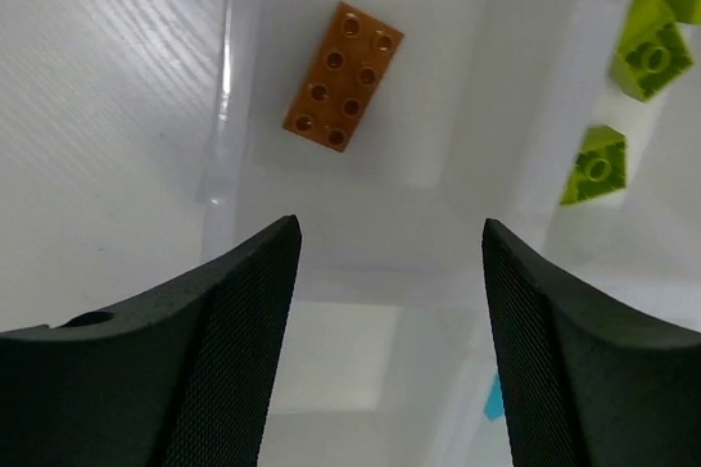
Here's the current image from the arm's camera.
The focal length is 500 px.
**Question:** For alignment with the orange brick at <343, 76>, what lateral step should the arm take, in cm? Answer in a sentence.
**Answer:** Measured sideways from the fingers, the position of the orange brick at <343, 76> is 2.5 centimetres left.

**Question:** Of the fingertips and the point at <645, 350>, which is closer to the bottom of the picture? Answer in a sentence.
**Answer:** The point at <645, 350> is nearer the bottom of the picture than the fingertips.

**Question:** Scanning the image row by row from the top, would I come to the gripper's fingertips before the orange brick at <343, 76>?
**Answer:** No.

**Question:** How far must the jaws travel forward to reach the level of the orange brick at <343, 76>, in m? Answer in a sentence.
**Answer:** The orange brick at <343, 76> lies ahead of the gripper tips, along the gripper axis, by 0.096 metres.

